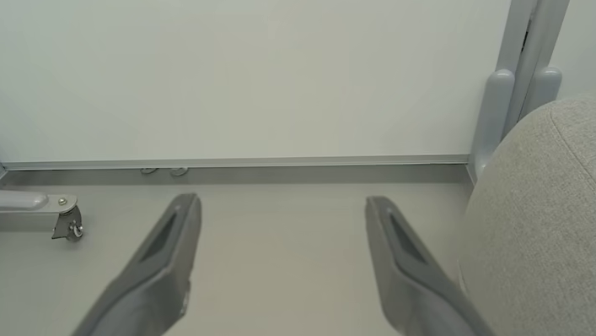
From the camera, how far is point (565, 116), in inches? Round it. 15in
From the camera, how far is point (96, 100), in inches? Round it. 30in
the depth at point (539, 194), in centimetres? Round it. 35cm
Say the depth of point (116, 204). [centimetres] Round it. 85cm
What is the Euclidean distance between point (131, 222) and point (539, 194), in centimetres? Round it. 70cm
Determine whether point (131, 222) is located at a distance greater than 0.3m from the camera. yes
